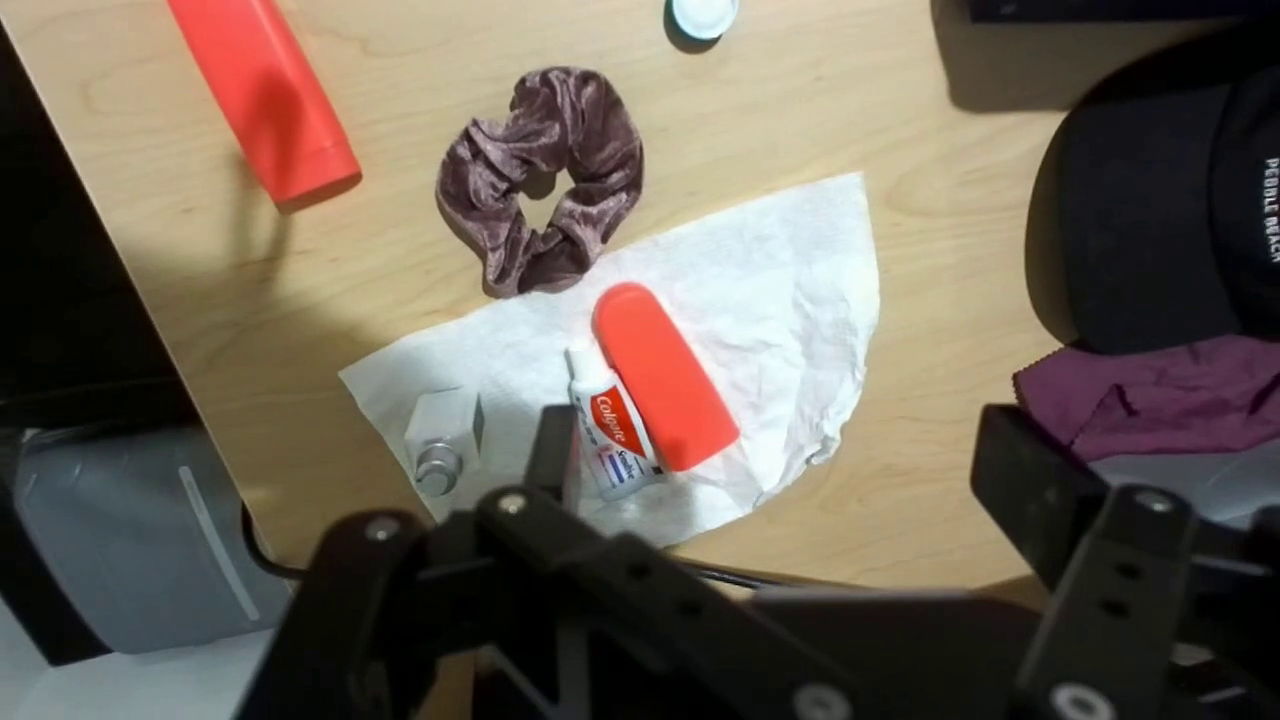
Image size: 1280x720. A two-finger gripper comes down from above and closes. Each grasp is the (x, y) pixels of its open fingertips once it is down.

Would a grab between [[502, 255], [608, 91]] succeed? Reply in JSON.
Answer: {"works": false, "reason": "too_narrow"}

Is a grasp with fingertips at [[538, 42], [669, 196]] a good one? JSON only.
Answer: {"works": false, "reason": "slips"}

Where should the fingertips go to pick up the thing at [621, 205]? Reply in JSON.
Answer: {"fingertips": [[470, 108], [607, 254]]}

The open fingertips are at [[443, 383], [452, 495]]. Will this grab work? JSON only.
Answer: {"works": true}

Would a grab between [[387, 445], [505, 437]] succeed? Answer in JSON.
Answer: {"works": true}

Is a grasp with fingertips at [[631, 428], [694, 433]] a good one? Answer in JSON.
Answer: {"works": false, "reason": "too_narrow"}

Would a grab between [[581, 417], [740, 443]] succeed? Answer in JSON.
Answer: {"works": true}

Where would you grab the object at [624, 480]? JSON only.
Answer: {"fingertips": [[574, 442], [710, 353]]}

